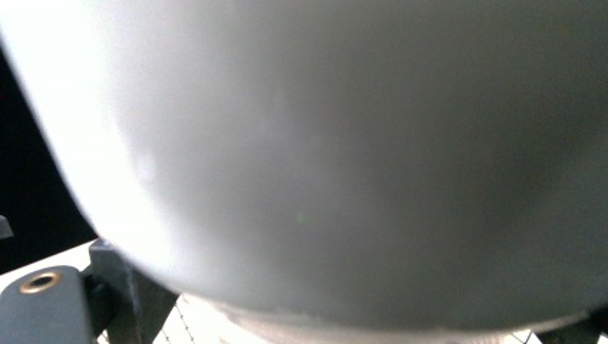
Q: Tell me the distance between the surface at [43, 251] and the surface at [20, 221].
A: 2.1 inches
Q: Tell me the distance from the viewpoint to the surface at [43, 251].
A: 16.0 inches
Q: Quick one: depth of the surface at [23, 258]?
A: 15.3 inches
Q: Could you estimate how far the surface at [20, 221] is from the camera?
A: 14.9 inches
